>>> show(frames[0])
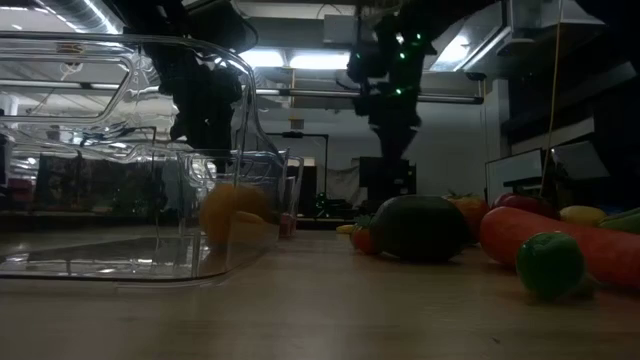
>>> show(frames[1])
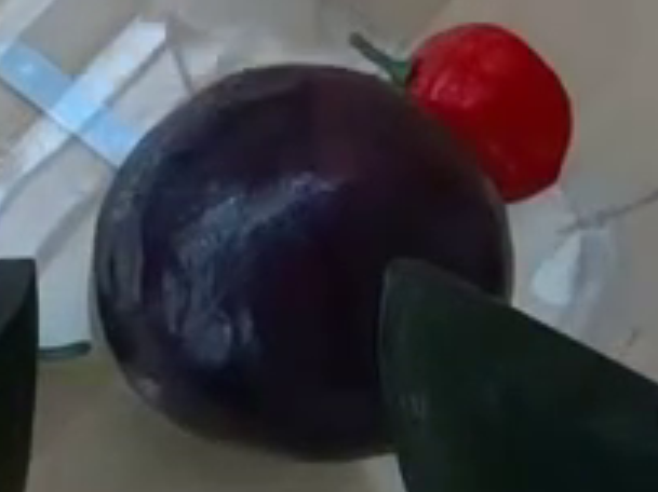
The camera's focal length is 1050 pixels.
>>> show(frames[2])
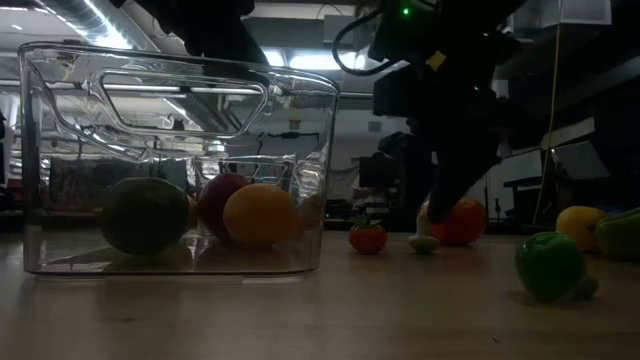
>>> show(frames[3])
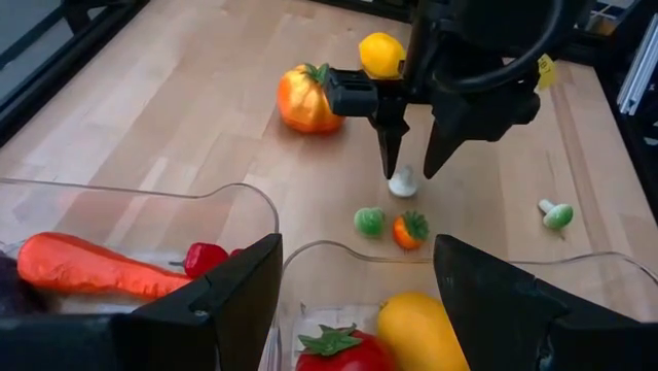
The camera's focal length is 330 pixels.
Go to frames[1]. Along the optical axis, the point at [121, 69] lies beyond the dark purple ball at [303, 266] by 0.061 metres.
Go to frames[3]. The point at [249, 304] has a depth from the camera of 0.073 metres.
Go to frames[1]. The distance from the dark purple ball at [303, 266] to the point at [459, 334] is 0.060 metres.
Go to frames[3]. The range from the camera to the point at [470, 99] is 0.202 metres.
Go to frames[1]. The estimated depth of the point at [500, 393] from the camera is 0.085 metres.
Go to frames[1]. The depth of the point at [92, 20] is 0.213 metres.
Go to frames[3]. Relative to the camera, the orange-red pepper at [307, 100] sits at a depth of 0.344 metres.
